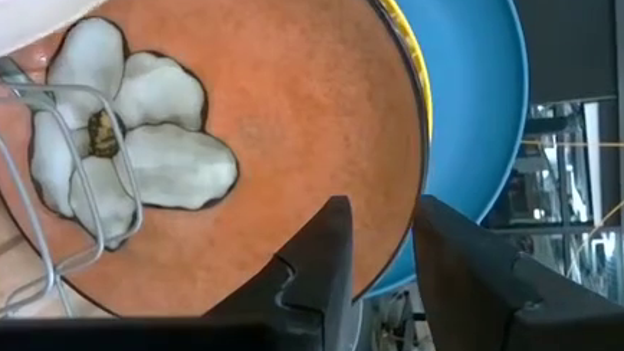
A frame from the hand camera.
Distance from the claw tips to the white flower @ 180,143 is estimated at 15 centimeters.
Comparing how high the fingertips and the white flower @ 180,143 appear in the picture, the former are lower.
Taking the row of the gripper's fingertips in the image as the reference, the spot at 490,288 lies below it.
